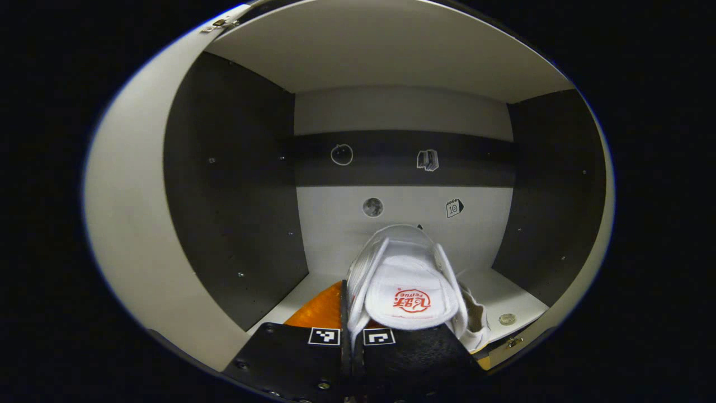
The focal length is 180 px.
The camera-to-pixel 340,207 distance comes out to 44.8 centimetres.
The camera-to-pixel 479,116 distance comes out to 35.7 centimetres.
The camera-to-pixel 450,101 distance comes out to 35.9 centimetres.
